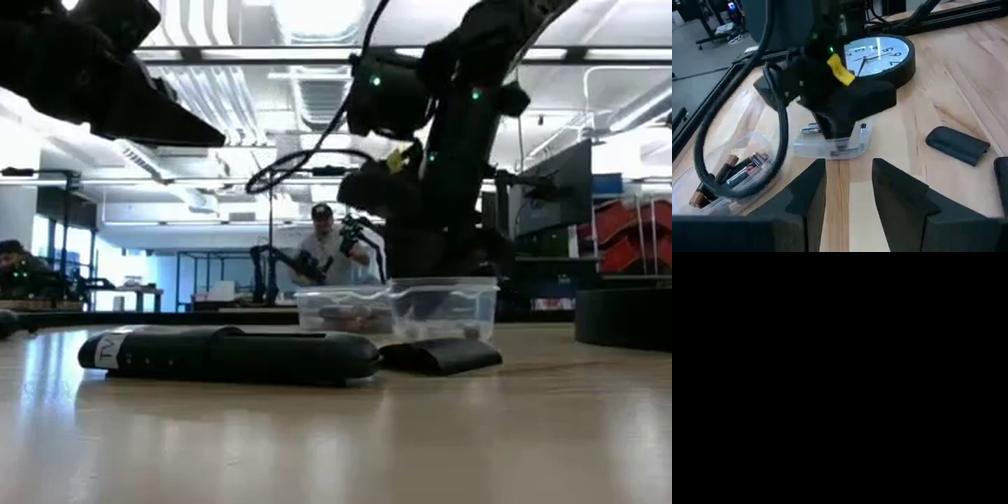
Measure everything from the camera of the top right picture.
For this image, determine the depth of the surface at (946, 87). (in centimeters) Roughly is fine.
40cm
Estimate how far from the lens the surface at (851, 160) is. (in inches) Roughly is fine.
13in
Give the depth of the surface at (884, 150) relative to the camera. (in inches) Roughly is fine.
13in
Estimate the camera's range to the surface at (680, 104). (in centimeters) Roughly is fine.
230cm
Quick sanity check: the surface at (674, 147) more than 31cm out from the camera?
yes
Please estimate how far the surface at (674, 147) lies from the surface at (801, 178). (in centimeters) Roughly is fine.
46cm
